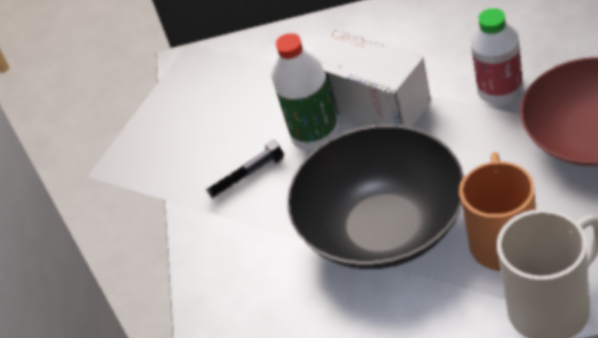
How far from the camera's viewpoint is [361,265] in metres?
1.188

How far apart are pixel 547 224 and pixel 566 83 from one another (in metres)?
0.266

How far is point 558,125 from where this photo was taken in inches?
52.06

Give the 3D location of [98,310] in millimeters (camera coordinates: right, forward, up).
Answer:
(-321, 1872, -226)

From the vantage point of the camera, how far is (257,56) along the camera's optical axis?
4.957 feet

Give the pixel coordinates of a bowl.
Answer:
(375,196)

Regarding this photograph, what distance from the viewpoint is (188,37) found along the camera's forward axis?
1756 mm

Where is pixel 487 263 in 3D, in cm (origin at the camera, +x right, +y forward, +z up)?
(19.2, 121.3, -9.7)

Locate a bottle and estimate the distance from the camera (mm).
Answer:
[496, 59], 1314 mm

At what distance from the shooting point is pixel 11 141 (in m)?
1.621

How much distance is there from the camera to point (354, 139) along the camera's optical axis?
131.2 centimetres

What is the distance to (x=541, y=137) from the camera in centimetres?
130.0

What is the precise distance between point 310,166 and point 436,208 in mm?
145

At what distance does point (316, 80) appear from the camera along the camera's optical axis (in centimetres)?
130.9

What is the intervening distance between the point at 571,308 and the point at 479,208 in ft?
0.546

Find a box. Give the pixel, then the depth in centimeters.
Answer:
(373,80), 132.9 centimeters
